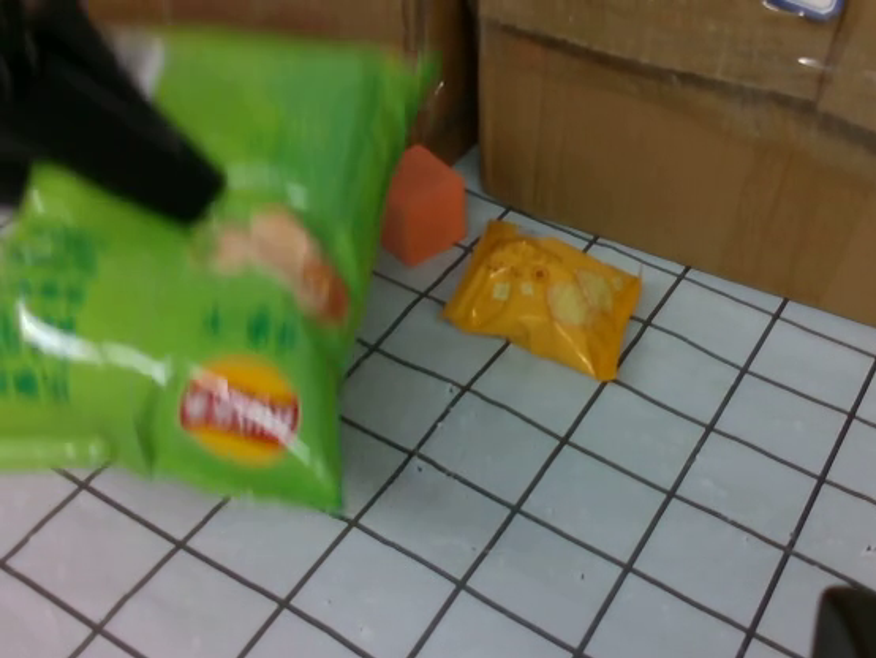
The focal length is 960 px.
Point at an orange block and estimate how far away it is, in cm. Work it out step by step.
Location: (424, 207)
Edges: (419, 263), (436, 155)
Apparent size = √((436 − 419)² + (263 − 155)²) = 109 px
Physical size ≈ 4.9 cm
Depth = focal length × physical size / apparent size = 960 × 4.9 / 109 = 43.2 cm
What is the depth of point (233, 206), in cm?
28.1
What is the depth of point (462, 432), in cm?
38.5
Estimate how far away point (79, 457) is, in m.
0.27
